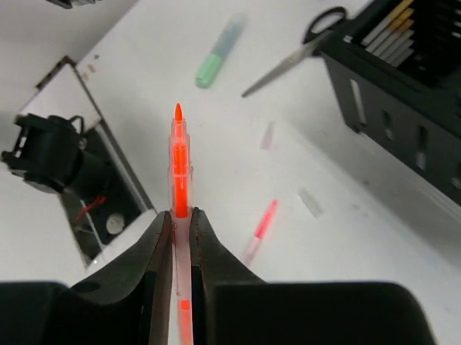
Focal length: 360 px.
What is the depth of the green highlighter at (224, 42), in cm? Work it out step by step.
True size ≈ 12.5 cm
Opposite edges: (199, 87), (242, 14)
Apparent size = √((242 - 199)² + (87 - 14)²) = 85 px
Distance = focal length · true size / apparent size = 360 · 12.5 / 85 = 52.9 cm
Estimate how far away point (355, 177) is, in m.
0.352
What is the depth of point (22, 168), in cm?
40.4
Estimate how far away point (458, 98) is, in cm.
21.2
